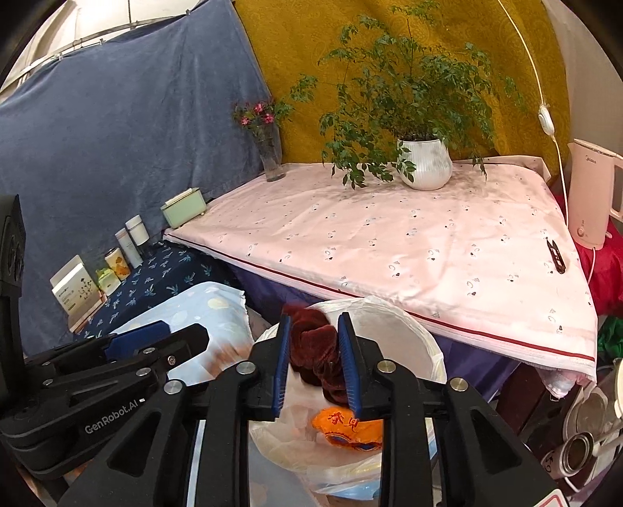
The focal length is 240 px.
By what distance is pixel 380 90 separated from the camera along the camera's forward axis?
447 millimetres

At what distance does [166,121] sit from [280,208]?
2.485 feet

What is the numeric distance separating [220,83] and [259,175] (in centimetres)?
58.4

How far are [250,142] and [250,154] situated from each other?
6.7 centimetres

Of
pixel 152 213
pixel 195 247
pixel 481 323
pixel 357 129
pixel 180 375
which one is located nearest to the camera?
pixel 481 323

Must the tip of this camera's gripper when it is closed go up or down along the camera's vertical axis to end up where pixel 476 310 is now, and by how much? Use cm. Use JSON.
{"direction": "down", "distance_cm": 2.4}

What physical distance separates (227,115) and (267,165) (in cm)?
35.7

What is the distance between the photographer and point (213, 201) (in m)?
1.077

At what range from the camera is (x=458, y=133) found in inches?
14.98

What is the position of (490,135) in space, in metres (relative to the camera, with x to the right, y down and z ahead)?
(0.356, -0.254, 0.336)

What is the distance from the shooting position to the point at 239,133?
1.092 m

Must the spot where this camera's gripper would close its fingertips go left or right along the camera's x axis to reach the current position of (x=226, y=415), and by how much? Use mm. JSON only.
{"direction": "left", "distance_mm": 25}

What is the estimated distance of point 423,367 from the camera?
26.8cm

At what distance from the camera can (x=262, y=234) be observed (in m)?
0.590

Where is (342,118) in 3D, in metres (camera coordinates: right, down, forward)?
(0.078, -0.379, 0.555)

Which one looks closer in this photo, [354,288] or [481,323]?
[481,323]

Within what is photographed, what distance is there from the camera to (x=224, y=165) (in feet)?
3.679

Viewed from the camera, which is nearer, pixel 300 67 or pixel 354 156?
pixel 354 156

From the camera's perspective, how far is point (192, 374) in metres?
0.322

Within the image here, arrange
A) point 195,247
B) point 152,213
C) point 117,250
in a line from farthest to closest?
1. point 152,213
2. point 117,250
3. point 195,247

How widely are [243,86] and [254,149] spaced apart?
36.6 cm

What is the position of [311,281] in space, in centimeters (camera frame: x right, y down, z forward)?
(-0.3, 3.3, 40.7)

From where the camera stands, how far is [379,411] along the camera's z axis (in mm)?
63

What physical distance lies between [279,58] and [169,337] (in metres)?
1.121

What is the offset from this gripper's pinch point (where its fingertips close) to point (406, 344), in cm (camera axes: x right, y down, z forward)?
(12.9, 7.8, 17.6)

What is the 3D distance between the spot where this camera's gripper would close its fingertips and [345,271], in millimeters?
261

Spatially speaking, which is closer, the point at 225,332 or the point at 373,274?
the point at 373,274
